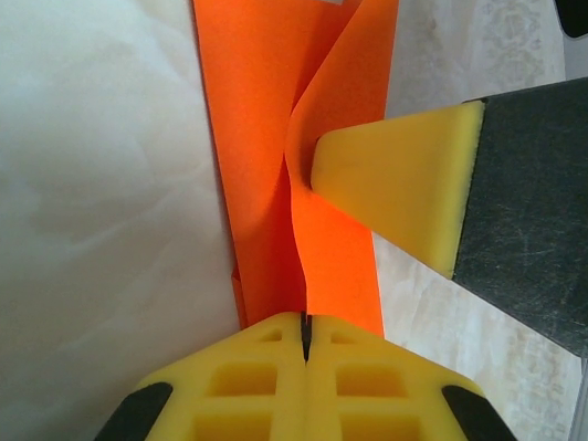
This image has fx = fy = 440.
What is the projected distance from the fingertips to the orange sheet at (296, 65) along the approach direction?
A: 164 millimetres B: 39 millimetres C: 80 millimetres D: 19 millimetres
B
what sideways move puts the gripper in line with the orange sheet at (296, 65)?
3 millimetres to the left.
